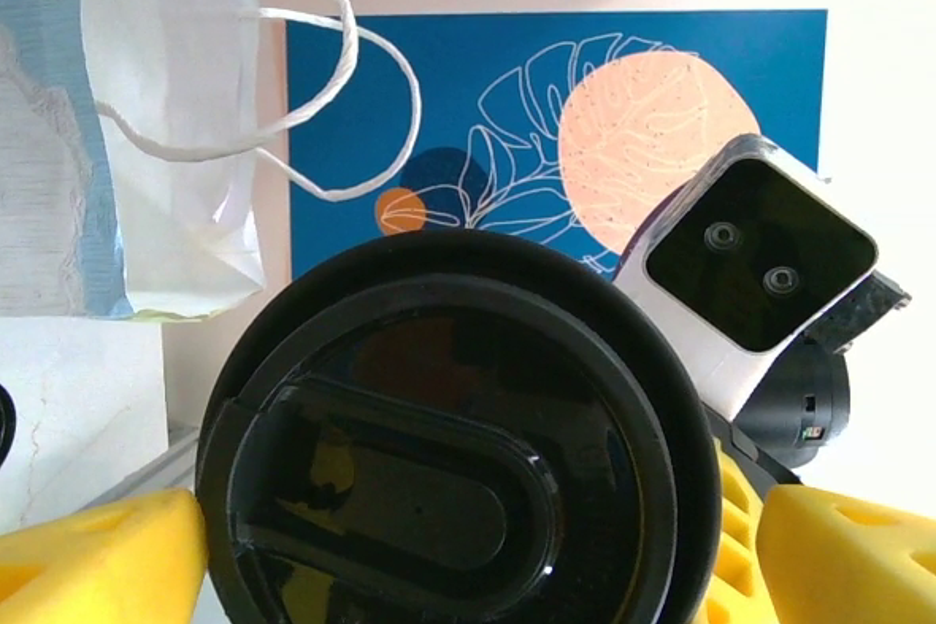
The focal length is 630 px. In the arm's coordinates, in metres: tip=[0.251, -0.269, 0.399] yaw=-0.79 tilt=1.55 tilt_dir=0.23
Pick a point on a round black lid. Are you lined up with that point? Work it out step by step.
Round black lid: pixel (454, 494)
Spot straight below the gripper: (480, 518)
Offset right in the image ≈ -0.006 m
Offset up in the image ≈ 0.002 m
Image right, in the arm's axes = (cos(yaw), sin(yaw)) = (cos(-0.79), sin(-0.79)) = (0.704, -0.710)
Image up, in the arm's axes = (-sin(yaw), cos(yaw)) = (0.710, 0.704)
Move = offset right * image right + offset up * image up = -0.006 * (0.704, -0.710) + 0.002 * (0.710, 0.704) = (-0.003, 0.006) m
Target = tip + move = (0.251, -0.269) + (-0.003, 0.006) = (0.248, -0.263) m
Length of the move = sqrt((-0.003)^2 + 0.006^2) = 0.007 m
Lined up (within 0.02 m)? 0.007 < 0.02, so yes
